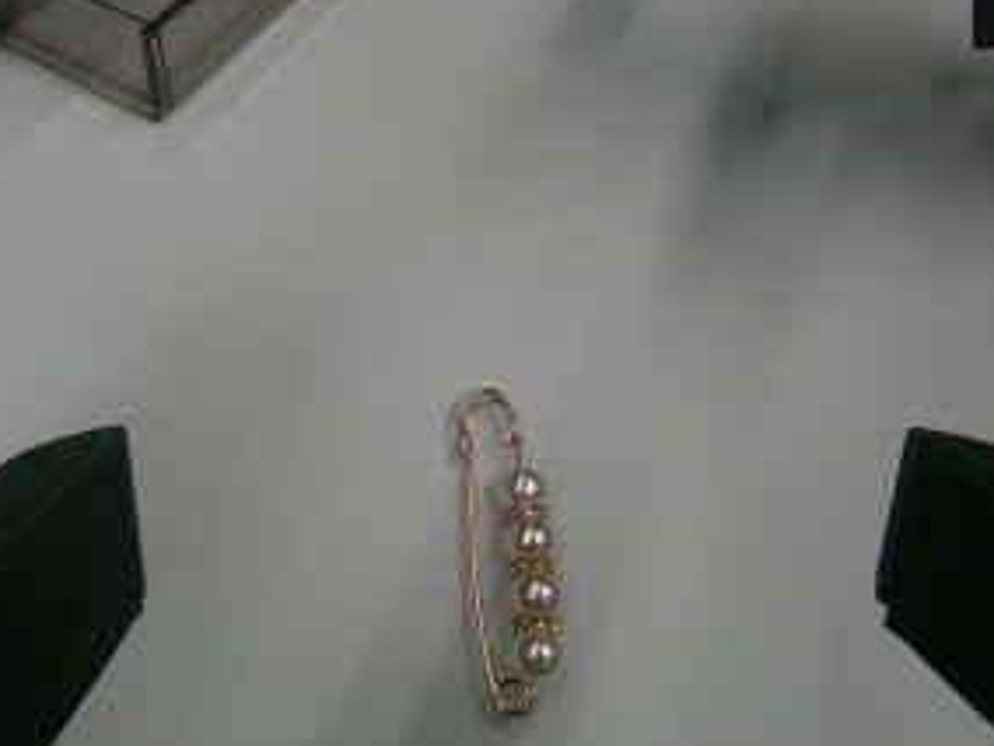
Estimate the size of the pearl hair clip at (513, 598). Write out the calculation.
Actual size ~ 7.8 cm
Endpoints: (498, 392), (523, 717)
Size in pixels = sqrt((523 - 498)**2 + (717 - 392)**2) = 326 px
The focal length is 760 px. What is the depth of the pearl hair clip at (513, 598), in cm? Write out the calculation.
Distance from the camera = focal length * actual size / size in pixels = 760 * 7.8 / 326 = 18.2 cm
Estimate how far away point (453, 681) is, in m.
0.165
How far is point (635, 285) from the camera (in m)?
0.226
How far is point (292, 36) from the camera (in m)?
0.261
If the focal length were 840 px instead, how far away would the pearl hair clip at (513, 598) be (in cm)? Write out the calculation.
Distance from the camera = focal length * actual size / size in pixels = 840 * 7.8 / 326 = 20.1 cm
